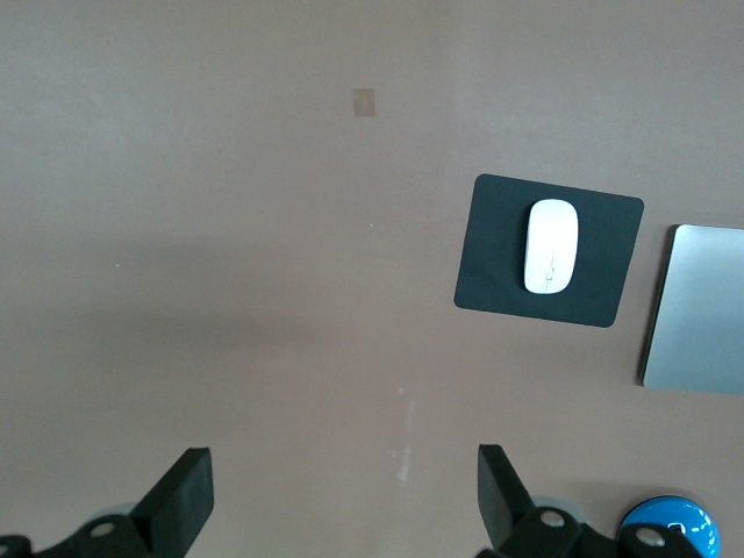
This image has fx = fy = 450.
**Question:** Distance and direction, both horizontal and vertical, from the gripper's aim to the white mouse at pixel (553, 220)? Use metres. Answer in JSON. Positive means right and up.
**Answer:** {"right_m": 0.216, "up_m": 0.104}

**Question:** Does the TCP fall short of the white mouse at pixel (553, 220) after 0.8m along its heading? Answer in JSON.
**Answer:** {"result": false}

